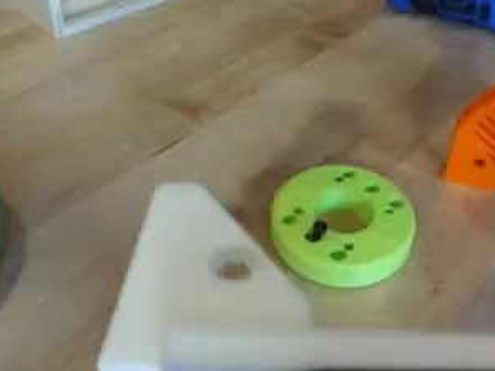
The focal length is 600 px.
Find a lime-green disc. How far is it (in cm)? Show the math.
Pixel: (344, 255)
Opposite edges: (271, 226), (414, 226)
Size in the image = 414 - 271 = 143 px
True size ≈ 8.8 cm
Depth = focal length * true size / size in the image = 600 * 8.8 / 143 = 36.9 cm
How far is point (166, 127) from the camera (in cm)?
47.0
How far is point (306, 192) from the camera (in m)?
0.391
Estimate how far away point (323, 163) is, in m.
0.445
